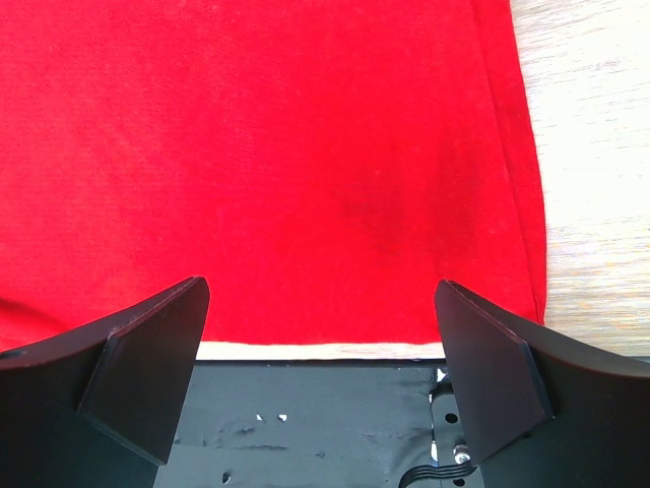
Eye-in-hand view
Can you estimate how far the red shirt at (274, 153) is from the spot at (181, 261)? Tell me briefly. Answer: About 8.9 cm apart.
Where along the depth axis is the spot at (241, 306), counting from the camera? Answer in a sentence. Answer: It's about 23.2 cm away.
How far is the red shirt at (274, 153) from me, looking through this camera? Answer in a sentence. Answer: I'd estimate 20.1 cm.
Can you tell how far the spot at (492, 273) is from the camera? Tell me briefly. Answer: Close to 18.6 cm.
